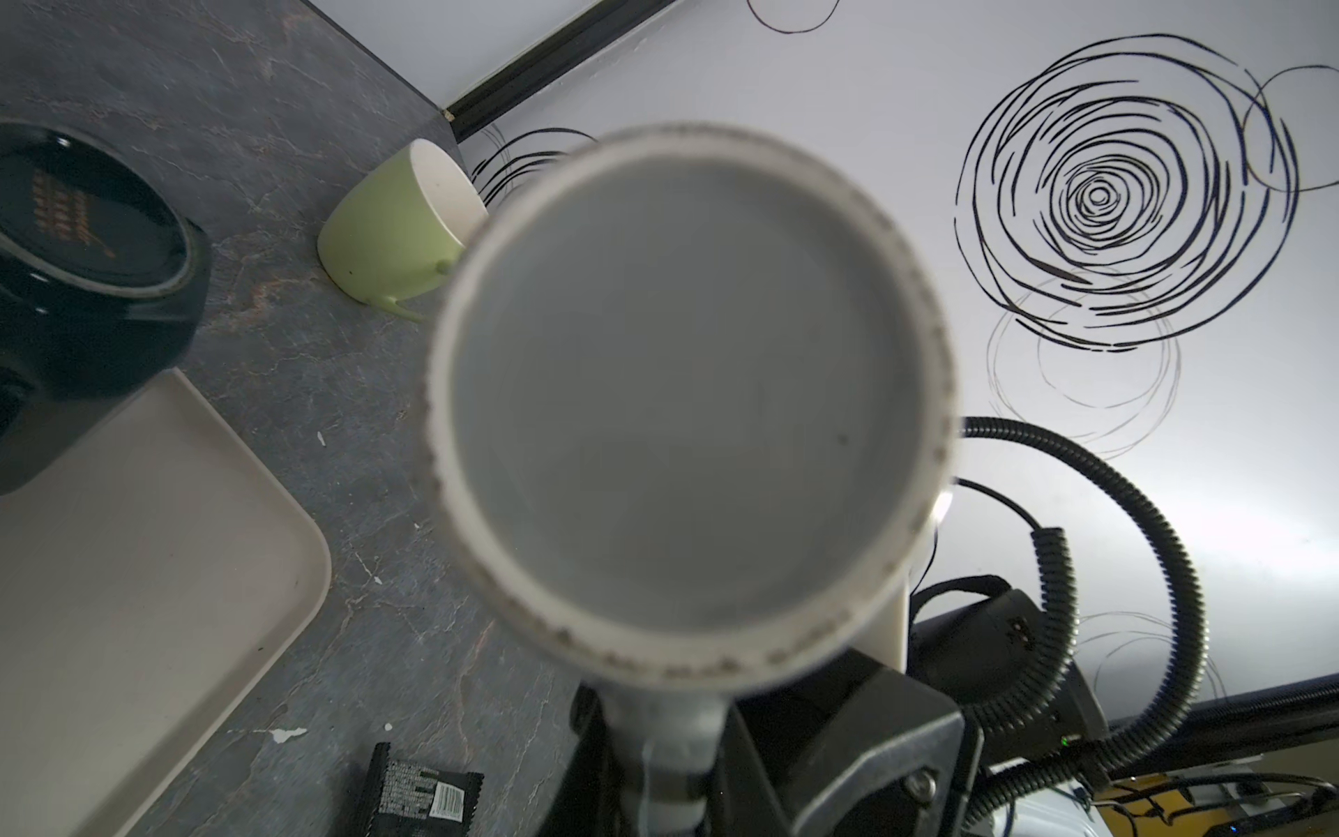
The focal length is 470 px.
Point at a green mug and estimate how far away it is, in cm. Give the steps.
Location: (397, 231)
Edges: (356, 299), (447, 154)
Apparent size = sqrt((447 - 356)^2 + (299 - 154)^2) = 171 px
True size: about 12.1 cm
Depth = focal length * true size / apparent size = 470 * 12.1 / 171 = 33.3 cm
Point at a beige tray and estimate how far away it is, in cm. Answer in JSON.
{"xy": [164, 559], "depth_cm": 20.0}
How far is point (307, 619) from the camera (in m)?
0.234
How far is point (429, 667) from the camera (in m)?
0.304
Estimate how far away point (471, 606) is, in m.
0.355
